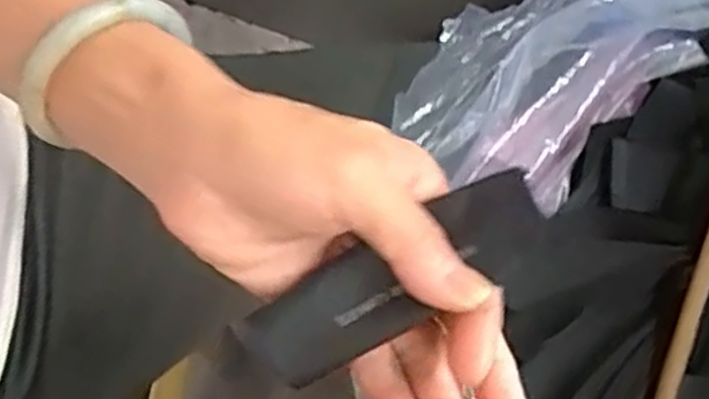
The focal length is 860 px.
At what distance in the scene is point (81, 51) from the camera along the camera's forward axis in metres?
0.309

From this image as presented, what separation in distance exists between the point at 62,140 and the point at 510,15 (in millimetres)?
287

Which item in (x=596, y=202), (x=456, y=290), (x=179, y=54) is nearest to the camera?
(x=456, y=290)

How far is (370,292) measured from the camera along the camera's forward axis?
288 mm

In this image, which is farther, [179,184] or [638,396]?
[638,396]

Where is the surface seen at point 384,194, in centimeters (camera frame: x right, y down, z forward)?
(0.9, -0.2, 27.1)

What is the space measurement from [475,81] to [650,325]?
18.1cm

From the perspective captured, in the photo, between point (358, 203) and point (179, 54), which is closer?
point (358, 203)

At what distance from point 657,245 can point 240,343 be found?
1.963 feet

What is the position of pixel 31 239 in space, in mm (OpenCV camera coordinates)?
(-165, 21, 445)

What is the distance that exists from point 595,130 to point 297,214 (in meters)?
0.340

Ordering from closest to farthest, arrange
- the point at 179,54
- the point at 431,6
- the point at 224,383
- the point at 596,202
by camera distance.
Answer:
the point at 179,54, the point at 596,202, the point at 431,6, the point at 224,383

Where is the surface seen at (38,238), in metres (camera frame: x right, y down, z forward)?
(-0.163, 0.020, 0.449)

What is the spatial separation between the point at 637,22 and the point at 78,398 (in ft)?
1.276

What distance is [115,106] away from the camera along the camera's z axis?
30.7cm

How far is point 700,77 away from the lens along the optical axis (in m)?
0.566

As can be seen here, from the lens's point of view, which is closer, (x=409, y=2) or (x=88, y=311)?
(x=88, y=311)

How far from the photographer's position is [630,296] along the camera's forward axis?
50.7 cm

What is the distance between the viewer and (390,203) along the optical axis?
0.271 metres

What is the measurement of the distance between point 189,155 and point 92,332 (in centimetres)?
24.0

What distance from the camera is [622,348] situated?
490 mm

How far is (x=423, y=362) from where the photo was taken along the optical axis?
301 mm

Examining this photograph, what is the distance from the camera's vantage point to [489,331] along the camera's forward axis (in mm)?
280
